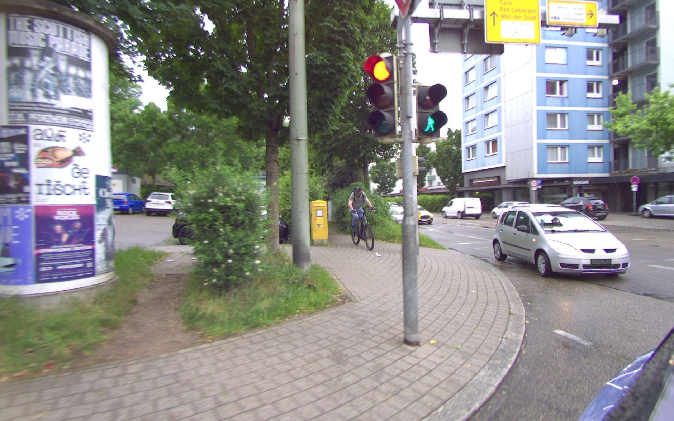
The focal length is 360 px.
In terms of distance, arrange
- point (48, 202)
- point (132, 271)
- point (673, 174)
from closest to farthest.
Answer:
point (48, 202)
point (132, 271)
point (673, 174)

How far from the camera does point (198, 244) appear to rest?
4.13 m

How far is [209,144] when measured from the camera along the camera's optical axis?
2751 cm

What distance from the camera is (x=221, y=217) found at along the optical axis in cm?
439

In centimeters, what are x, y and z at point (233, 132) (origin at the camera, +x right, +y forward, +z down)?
(-234, 799, -170)

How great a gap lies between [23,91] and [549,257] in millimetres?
9455

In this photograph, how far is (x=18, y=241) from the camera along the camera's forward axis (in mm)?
3856

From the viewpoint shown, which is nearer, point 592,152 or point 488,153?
point 592,152

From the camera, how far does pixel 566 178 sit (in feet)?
107

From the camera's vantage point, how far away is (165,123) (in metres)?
27.6

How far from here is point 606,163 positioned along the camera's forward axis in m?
31.6

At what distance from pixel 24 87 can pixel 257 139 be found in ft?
17.1

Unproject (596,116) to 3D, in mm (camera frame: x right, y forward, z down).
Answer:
(22914, 31722, -8010)

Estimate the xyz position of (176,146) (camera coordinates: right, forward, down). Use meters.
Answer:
(-12.28, 26.95, -4.68)

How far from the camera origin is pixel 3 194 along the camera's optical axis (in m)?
3.85

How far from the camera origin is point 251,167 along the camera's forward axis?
4.80 metres

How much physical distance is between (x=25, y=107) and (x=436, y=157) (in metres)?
44.1

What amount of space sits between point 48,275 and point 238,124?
16.3 feet

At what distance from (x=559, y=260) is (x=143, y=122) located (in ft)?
94.8

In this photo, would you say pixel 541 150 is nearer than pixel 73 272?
No

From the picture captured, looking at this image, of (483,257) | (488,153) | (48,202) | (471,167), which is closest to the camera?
(48,202)

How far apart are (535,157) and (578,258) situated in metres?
26.4
